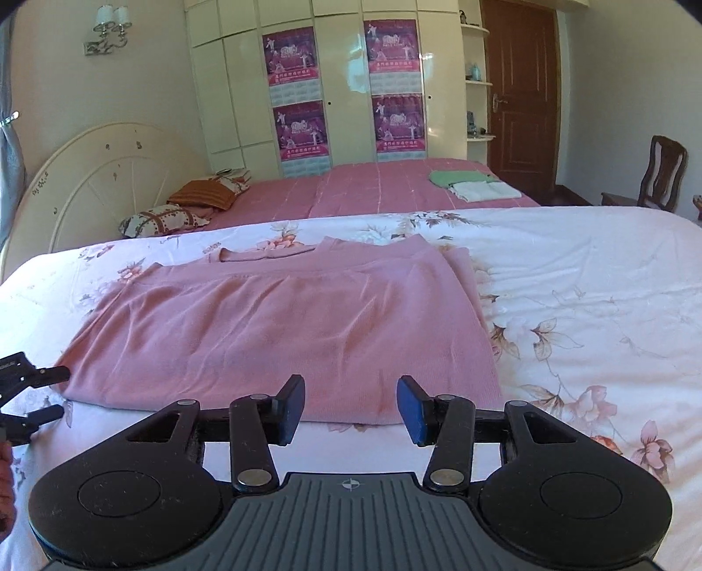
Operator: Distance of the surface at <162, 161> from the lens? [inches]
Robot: 63.2
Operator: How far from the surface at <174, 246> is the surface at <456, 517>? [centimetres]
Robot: 62.7
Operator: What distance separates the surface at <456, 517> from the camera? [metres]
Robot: 0.046
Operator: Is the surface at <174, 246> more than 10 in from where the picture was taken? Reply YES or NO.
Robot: YES
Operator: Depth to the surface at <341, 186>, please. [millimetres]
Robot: 1512
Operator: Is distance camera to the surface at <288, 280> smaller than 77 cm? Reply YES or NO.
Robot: YES
